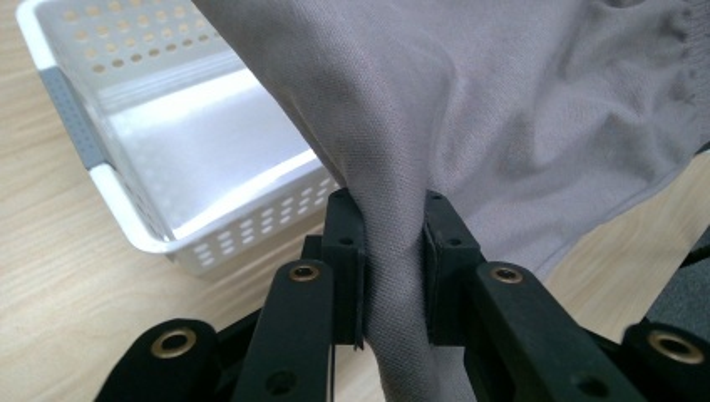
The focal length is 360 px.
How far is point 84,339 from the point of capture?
22.9 cm

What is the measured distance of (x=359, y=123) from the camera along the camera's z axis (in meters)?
0.09

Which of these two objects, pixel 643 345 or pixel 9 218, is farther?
pixel 9 218

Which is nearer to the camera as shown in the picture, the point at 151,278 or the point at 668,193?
the point at 151,278

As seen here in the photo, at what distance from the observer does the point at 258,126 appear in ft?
1.07

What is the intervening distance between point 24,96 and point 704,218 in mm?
642

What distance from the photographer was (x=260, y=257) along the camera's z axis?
27.4 cm

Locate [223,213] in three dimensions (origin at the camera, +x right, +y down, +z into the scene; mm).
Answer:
(-72, 7, 199)

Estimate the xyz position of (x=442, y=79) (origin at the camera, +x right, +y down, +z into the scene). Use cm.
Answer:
(3.0, -4.2, 12.4)

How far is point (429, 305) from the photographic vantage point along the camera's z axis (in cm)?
8.3

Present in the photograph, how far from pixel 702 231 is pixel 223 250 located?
17.65 inches

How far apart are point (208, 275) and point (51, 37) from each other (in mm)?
196

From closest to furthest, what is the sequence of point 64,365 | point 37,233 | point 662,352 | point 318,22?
point 662,352 < point 318,22 < point 64,365 < point 37,233

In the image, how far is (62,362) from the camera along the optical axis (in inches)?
8.75

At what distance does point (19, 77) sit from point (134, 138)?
4.54 inches

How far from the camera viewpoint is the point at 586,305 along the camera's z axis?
301 millimetres

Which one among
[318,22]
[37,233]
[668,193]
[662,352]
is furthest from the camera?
[668,193]

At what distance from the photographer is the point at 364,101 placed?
0.09m

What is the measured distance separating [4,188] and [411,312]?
32.4cm

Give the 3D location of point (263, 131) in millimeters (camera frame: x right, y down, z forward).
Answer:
(-81, -62, 324)

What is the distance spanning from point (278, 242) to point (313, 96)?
205 mm

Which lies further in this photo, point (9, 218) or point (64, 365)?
point (9, 218)

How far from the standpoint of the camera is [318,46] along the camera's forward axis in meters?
0.09
